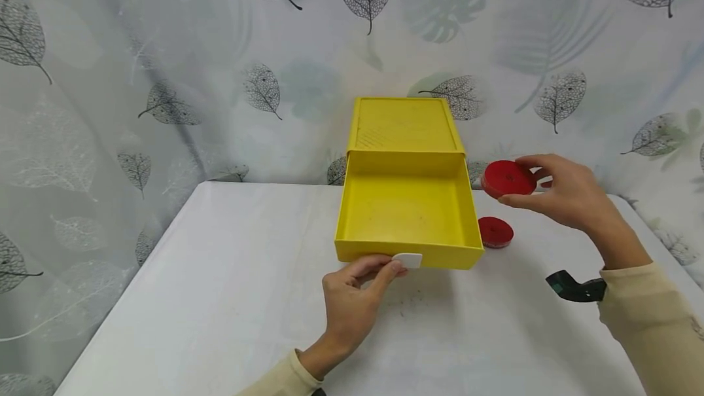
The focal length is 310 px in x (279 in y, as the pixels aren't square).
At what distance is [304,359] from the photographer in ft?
1.201

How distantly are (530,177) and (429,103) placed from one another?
0.835 ft

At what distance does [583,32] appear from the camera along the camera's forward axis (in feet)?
1.616

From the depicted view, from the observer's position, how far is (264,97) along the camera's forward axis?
64.1cm

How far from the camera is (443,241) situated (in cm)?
44.1

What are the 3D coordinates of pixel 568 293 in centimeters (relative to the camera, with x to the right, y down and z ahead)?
(25.9, 12.6, 36.5)

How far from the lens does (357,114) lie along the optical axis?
1.881ft

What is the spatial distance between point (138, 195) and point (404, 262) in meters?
0.516

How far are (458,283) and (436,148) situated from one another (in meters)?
0.271

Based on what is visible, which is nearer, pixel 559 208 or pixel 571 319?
pixel 559 208

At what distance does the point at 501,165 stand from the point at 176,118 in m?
0.629

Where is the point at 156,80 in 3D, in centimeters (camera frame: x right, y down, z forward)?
(-36.4, -24.3, 58.3)

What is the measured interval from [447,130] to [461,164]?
8.2cm

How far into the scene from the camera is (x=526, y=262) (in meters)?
0.571

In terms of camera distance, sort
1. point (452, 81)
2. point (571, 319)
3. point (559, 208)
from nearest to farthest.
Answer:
point (559, 208) → point (571, 319) → point (452, 81)

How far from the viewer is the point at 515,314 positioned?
0.504 meters

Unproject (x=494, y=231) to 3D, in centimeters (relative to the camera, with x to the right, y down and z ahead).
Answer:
(28.4, 7.3, 60.6)

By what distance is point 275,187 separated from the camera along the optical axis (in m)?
0.750

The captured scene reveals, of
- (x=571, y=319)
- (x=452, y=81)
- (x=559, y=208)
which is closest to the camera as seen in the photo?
(x=559, y=208)

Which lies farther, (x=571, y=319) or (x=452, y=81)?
(x=452, y=81)

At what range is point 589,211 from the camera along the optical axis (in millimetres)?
343

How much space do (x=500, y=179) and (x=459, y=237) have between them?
11.1 centimetres
